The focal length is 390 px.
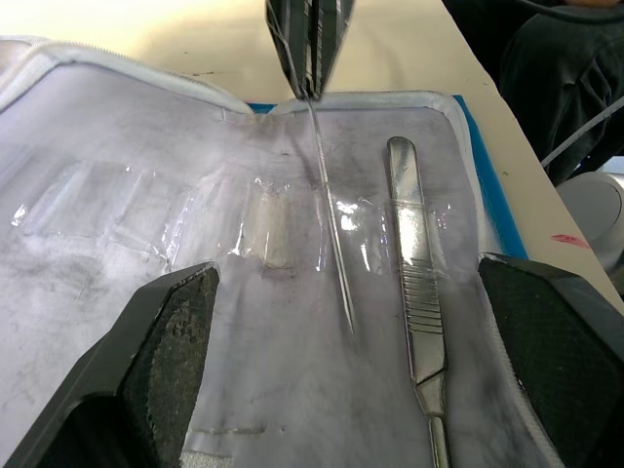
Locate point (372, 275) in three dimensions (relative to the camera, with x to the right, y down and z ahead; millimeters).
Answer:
(17, 11, 105)

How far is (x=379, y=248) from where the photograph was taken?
11.1cm

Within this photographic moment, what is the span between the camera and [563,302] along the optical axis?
0.068 metres

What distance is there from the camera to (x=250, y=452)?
0.076 m

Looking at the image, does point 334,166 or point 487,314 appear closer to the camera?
point 487,314

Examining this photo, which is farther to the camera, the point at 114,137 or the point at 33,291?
the point at 114,137

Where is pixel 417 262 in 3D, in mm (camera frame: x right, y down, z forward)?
(29, 8, 107)

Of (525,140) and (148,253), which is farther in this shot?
(525,140)

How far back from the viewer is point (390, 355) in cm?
9.0

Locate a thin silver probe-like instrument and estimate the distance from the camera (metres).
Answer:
(336, 245), 0.113 metres

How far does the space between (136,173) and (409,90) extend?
0.127 metres

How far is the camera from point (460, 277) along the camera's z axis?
0.102m

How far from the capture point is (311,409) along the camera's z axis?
0.270ft

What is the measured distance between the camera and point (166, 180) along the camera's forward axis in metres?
0.128

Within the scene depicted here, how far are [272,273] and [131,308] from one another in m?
0.043

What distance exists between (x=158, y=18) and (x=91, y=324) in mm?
259

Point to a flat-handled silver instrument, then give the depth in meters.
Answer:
(414, 293), 0.100 meters

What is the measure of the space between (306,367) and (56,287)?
6.6cm

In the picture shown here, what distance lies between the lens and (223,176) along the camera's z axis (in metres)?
0.133
